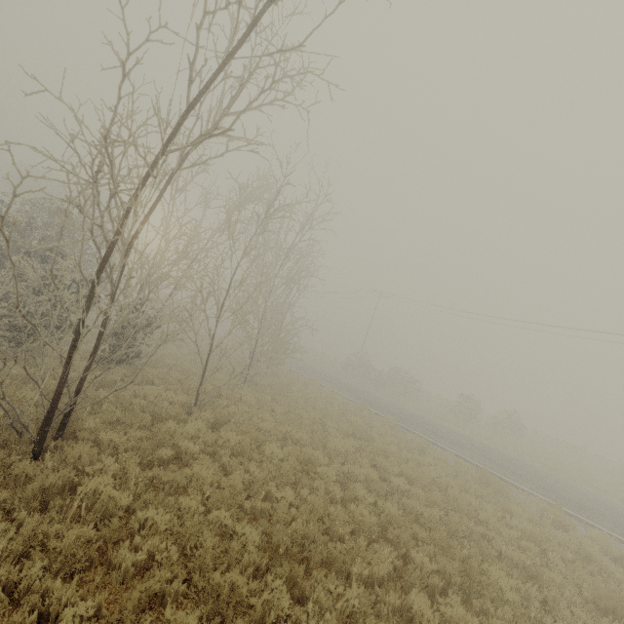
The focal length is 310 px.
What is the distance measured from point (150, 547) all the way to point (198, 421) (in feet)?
15.0

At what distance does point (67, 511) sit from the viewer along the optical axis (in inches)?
194

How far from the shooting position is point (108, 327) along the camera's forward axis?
11.8m

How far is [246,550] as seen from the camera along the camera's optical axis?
5410mm

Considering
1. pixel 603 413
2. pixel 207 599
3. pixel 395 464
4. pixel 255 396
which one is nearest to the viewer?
pixel 207 599

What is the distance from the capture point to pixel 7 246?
16.4 feet

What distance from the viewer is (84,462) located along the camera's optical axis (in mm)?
6074

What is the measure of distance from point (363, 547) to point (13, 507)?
5906mm

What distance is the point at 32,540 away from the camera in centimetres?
422

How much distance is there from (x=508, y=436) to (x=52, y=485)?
3311cm

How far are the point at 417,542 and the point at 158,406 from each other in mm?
8006

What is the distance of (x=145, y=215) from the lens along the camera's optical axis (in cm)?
713

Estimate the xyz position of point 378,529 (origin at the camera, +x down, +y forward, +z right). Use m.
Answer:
(5.13, 7.34, 1.57)

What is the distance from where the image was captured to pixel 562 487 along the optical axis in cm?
1573

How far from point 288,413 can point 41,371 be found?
949 cm

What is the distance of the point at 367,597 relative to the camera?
5098 millimetres

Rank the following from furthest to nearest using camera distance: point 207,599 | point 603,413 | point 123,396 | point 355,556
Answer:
1. point 603,413
2. point 123,396
3. point 355,556
4. point 207,599

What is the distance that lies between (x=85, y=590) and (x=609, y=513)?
1969 cm

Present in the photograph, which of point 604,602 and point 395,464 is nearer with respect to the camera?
point 604,602

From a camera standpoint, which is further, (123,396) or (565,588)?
(123,396)

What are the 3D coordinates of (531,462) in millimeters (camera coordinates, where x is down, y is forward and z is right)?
(10237, 21203, 14942)

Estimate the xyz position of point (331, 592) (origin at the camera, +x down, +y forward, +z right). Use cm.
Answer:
(469, 522, 32)

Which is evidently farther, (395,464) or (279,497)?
(395,464)
